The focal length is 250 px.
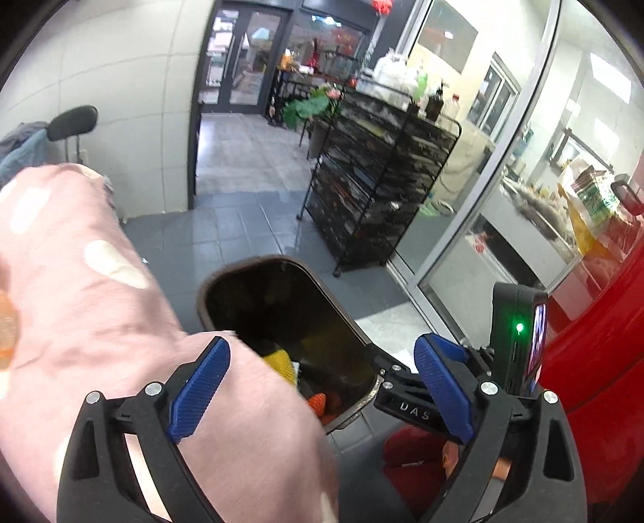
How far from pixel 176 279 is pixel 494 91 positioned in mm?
2949

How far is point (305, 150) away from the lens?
2826 millimetres

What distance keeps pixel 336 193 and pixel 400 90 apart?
585 mm

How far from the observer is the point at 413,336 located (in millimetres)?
1113

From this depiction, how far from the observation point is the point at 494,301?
4.84 inches

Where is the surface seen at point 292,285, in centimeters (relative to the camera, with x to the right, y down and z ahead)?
(-6.0, 2.8, 48.3)

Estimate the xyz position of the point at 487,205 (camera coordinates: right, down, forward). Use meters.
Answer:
(0.721, -0.286, 0.885)

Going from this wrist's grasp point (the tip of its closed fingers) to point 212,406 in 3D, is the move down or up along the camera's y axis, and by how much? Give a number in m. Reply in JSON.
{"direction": "down", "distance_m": 0.048}

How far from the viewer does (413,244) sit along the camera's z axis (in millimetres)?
1578

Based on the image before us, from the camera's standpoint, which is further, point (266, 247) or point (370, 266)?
point (370, 266)

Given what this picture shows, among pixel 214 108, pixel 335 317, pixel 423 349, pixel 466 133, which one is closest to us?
pixel 423 349

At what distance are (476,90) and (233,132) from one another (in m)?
2.88

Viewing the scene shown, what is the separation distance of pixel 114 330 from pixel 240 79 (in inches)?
177.34

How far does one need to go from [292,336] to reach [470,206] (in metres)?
0.90

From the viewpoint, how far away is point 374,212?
40.38 inches

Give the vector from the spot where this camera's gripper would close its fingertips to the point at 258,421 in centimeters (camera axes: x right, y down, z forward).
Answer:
(-4.4, 6.8, 1.2)

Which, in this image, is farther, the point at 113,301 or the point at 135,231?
the point at 135,231

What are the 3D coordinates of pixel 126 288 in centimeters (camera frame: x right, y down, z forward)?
(-14.9, 1.4, 14.3)

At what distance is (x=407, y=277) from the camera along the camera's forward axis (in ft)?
4.32

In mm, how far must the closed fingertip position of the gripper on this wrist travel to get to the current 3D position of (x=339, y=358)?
335

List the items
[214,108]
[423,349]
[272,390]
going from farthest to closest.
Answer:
[214,108], [272,390], [423,349]

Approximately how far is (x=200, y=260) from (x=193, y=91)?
0.82 meters

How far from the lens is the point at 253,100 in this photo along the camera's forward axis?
3.43 metres

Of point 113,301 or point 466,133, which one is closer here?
point 113,301

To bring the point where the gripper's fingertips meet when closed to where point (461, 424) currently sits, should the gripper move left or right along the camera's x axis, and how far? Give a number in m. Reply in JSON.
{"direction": "right", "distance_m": 0.046}

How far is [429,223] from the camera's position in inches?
76.81

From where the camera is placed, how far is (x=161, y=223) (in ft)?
3.74
